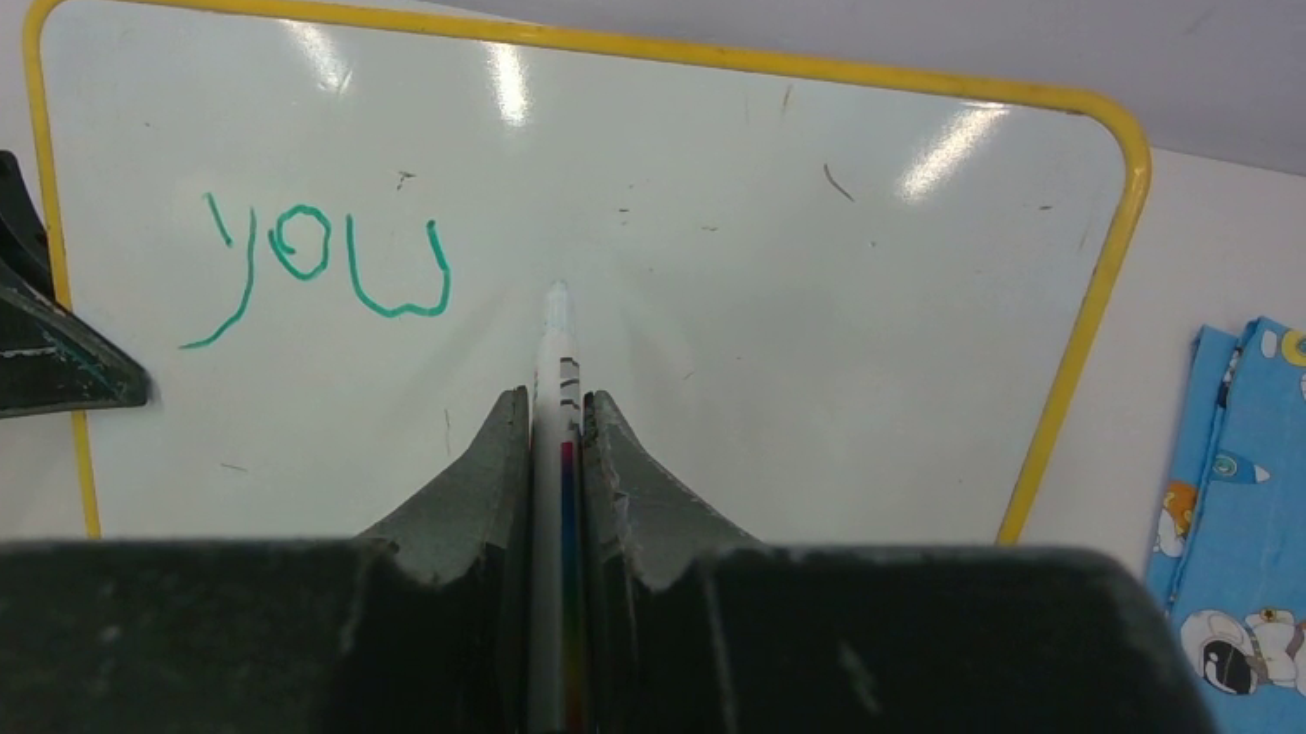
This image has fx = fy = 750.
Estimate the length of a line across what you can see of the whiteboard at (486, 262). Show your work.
Actual size: about 35.4 cm
Opposite edges: (52, 258), (1115, 268)
Size in the image = sqrt((1115 - 52)^2 + (268 - 258)^2) = 1063 px
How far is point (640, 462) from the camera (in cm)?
10.3
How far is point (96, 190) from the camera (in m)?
0.27
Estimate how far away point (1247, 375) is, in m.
0.42
